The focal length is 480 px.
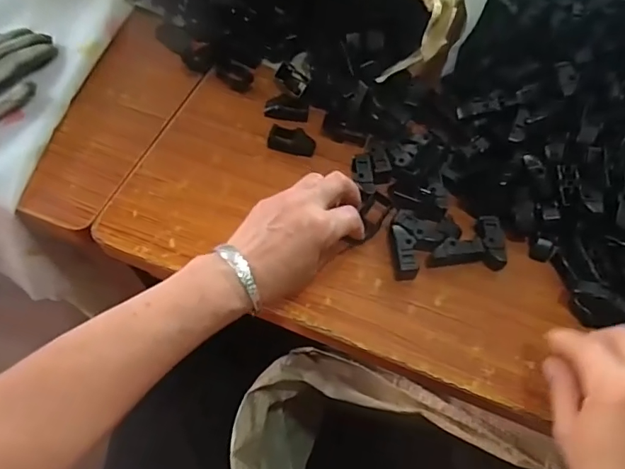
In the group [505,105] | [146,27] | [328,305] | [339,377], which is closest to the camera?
[328,305]

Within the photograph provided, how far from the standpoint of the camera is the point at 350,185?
16.24 inches

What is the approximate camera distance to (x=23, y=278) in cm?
52.8

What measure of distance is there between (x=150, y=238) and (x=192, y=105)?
176mm

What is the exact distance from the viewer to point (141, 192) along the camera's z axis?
1.604 feet

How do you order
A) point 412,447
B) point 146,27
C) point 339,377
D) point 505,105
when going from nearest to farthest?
point 505,105 → point 339,377 → point 146,27 → point 412,447

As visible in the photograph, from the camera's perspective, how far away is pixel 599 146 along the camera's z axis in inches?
17.18

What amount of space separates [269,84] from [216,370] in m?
0.327

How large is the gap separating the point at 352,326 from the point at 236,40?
36.5cm

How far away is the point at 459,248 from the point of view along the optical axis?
1.445 ft

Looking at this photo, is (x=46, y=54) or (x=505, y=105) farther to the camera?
(x=46, y=54)

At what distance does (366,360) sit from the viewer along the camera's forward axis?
20.22 inches

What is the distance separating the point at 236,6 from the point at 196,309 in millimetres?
386

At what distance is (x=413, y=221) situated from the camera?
1.482ft

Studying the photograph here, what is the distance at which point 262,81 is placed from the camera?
1.836 ft

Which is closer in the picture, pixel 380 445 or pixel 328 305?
pixel 328 305

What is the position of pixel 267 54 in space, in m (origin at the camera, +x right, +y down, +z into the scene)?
(-0.054, -0.215, 0.573)

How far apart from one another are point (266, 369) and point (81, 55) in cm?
42.7

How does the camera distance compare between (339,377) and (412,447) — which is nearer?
(339,377)

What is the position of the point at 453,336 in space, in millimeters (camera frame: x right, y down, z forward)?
(124, 89, 418)

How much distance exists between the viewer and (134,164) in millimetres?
507

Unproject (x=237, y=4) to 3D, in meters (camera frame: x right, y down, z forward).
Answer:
(-0.088, -0.270, 0.562)

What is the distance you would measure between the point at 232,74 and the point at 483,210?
1.046ft
